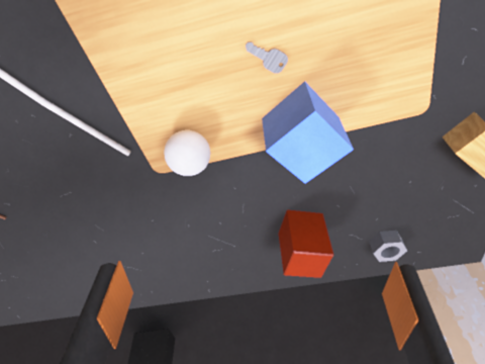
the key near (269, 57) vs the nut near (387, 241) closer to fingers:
key
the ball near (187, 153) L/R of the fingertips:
left
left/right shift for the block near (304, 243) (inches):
right 2
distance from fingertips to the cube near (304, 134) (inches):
7
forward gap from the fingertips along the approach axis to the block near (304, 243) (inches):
7
